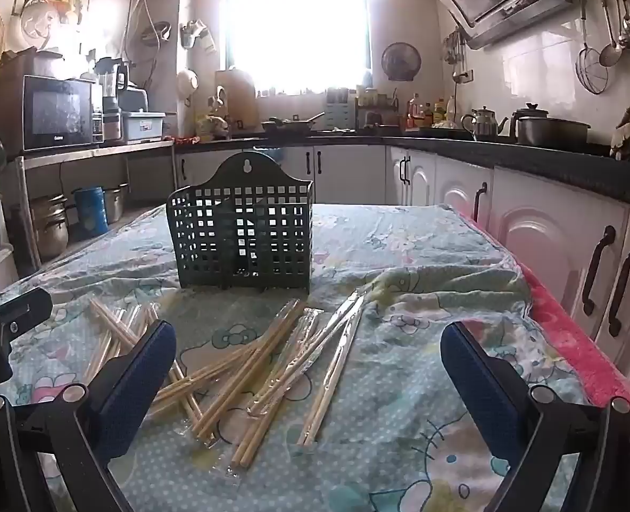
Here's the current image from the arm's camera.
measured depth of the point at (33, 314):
0.122 meters
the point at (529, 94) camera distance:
1.073 meters
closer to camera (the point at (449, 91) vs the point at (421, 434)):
the point at (421, 434)
